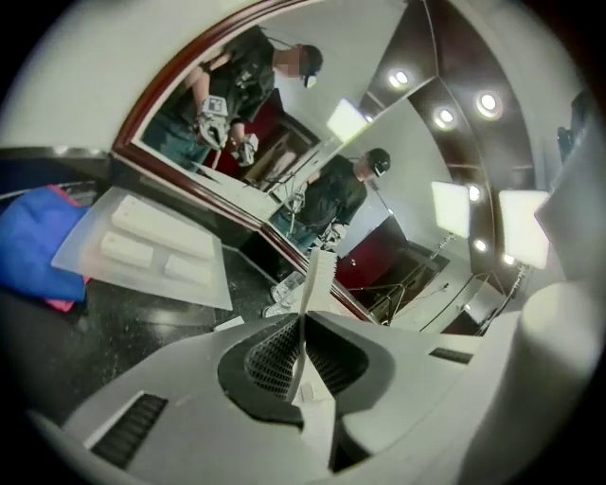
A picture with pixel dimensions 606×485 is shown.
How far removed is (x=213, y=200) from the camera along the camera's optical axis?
286 mm

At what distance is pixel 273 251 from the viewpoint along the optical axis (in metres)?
0.44

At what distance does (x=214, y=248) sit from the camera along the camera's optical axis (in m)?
0.29

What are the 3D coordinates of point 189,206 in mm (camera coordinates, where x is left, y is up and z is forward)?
(240, 73, 262)

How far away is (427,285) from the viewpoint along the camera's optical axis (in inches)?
52.45

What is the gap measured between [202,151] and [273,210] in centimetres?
23.4

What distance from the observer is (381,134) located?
117.1 centimetres

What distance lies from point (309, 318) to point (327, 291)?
0.03 metres

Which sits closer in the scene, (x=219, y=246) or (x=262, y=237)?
(x=219, y=246)

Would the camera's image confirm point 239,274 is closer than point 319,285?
No

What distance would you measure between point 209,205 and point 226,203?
4.0cm

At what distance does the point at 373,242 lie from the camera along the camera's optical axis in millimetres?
1891

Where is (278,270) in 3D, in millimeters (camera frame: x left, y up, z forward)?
(70, -102, 463)

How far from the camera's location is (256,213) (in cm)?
37.9

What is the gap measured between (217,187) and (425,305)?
1996mm

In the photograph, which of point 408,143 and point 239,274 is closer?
point 239,274

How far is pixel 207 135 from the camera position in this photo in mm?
197

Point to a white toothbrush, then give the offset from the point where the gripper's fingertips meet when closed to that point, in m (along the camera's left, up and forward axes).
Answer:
(317, 281), offset (-0.005, 0.021, -0.004)
